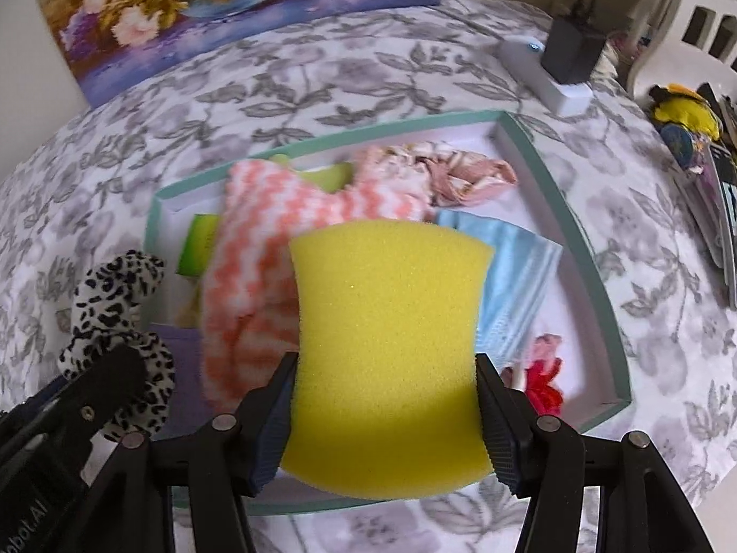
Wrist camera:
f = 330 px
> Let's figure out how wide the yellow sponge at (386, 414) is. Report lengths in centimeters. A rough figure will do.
6 cm wide.
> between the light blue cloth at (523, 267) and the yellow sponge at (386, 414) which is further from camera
The light blue cloth is deeper.
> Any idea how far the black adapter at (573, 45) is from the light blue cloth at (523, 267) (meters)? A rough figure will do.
They're about 0.22 m apart.
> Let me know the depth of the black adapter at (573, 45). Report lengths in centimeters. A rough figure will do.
Approximately 20 cm.
